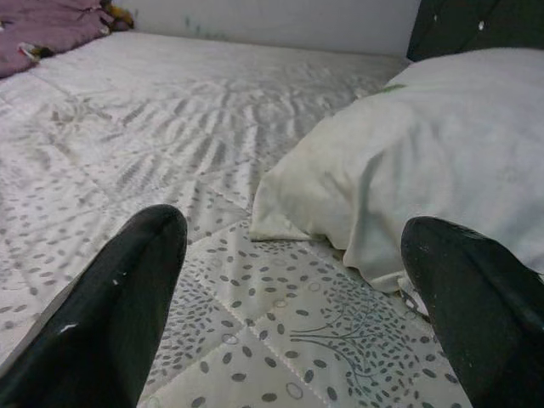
Input: From the camera, how far is the pillow at (425, 161) in m? Number only.
Output: 0.255
Input: Is the point at (184, 121) less than 0.9m from the camera? True or false?
Output: true
Input: So how far away from us is the point at (145, 251) in this picture in m? Number only.
Output: 0.073
Input: closer to camera: the point at (302, 240) or the point at (375, 154)?
Output: point at (375, 154)
Input: Say the depth of the point at (112, 31). I need it in m. Number only.
Output: 1.218
Input: Measure how far the pillow at (425, 161) and the point at (261, 264) are from each other. I need it in m. Number only.
Output: 0.158
Input: What is the depth value of the point at (289, 236) in m? Number only.
Output: 0.339
